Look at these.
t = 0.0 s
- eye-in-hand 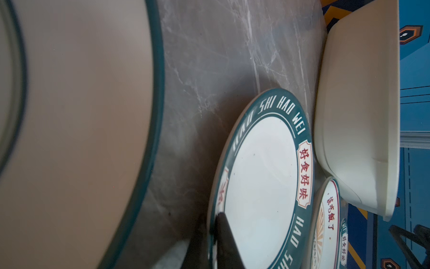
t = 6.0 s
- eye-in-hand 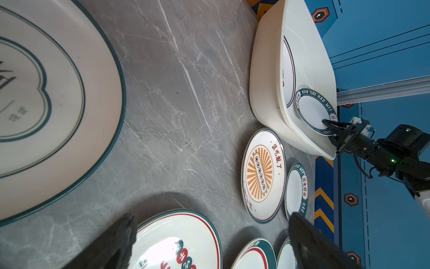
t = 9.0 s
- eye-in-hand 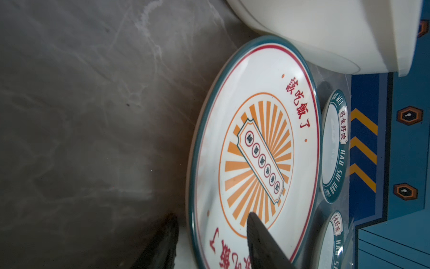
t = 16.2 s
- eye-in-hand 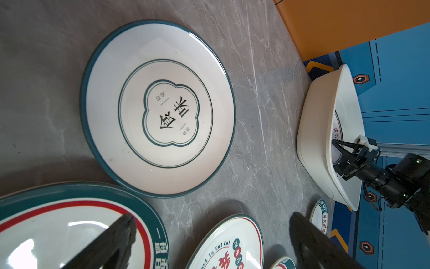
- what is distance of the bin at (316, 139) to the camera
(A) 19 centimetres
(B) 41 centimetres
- (B)
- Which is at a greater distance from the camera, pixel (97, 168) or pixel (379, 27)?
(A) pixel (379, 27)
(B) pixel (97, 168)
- (A)
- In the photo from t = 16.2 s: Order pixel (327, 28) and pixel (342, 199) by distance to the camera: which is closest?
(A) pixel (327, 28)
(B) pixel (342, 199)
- (A)
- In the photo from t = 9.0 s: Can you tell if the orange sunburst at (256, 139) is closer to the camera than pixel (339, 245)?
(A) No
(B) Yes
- (B)
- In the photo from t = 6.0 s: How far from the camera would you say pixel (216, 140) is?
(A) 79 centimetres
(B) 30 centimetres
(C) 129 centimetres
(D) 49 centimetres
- (B)
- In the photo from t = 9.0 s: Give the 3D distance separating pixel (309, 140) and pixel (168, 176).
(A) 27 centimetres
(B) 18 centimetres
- (B)
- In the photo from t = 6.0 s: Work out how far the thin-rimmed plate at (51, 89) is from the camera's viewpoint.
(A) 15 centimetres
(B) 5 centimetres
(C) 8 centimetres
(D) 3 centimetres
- (A)
